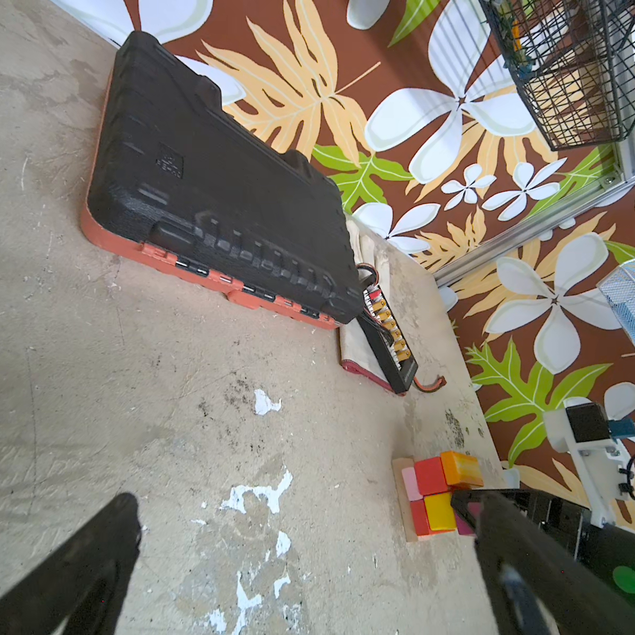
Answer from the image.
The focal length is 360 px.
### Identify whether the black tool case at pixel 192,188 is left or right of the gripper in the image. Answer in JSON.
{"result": "left"}

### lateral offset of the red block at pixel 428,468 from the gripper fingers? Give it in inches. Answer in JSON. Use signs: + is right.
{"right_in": 4.9}

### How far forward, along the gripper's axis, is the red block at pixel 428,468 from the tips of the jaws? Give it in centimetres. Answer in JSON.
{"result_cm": 19.6}

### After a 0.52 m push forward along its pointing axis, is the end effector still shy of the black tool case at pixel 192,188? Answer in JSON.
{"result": false}

